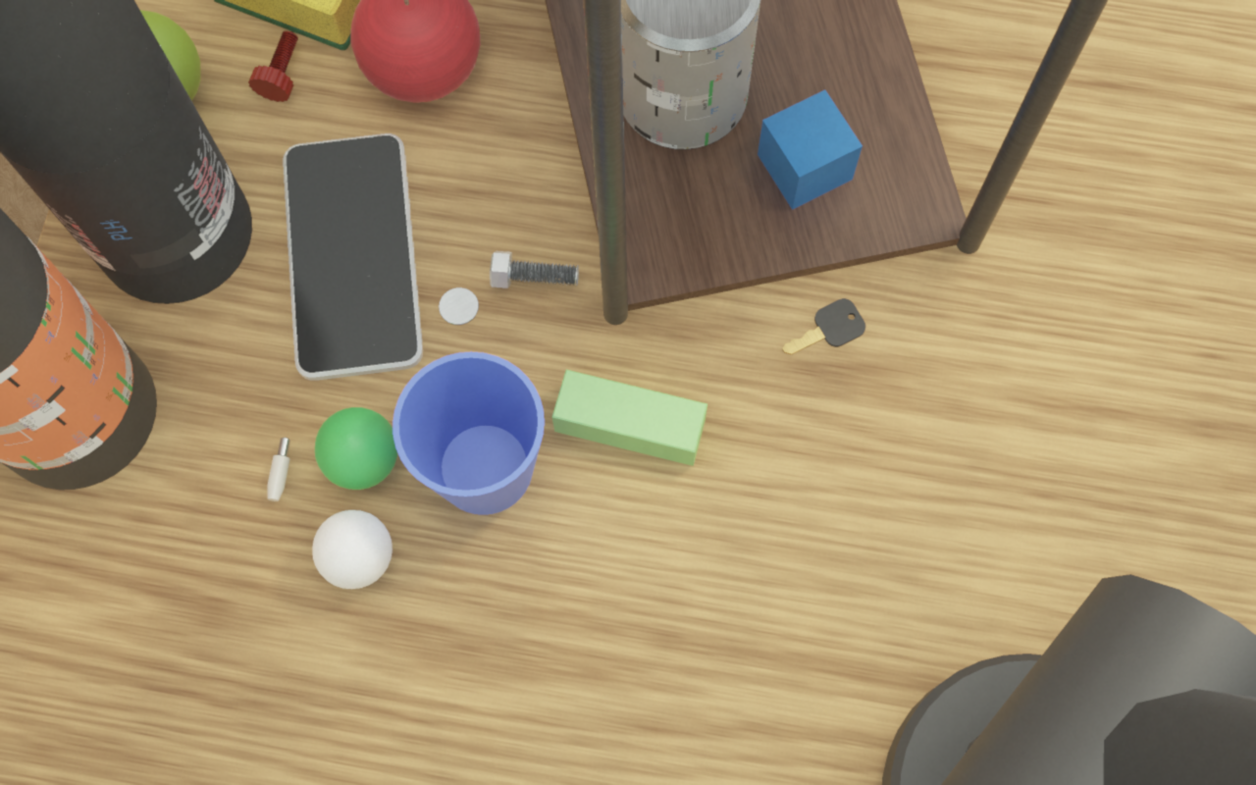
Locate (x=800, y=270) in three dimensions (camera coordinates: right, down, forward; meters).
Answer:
(0.094, -0.067, 0.808)

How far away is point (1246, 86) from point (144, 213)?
61.5 centimetres

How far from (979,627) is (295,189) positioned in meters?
0.44

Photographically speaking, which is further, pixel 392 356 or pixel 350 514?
pixel 392 356

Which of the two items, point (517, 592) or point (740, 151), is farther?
point (740, 151)

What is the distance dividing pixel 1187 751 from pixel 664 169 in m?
0.45

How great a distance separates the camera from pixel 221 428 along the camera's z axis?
0.79 m

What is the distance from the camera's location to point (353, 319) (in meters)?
0.80

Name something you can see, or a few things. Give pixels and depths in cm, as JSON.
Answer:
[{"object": "phone", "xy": [351, 257], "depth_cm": 81.4}, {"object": "key", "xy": [831, 327], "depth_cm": 80.4}]

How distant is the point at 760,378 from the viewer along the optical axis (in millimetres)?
798

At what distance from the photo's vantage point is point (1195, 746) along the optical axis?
1.593 ft

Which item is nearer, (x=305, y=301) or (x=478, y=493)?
(x=478, y=493)

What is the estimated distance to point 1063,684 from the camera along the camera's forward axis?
548mm

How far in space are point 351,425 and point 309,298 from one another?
9.6cm

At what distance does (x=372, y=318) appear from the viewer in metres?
0.80

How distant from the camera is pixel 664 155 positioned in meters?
0.83

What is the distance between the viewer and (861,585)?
761 millimetres

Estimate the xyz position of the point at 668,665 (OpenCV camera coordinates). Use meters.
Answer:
(0.021, 0.139, 0.748)
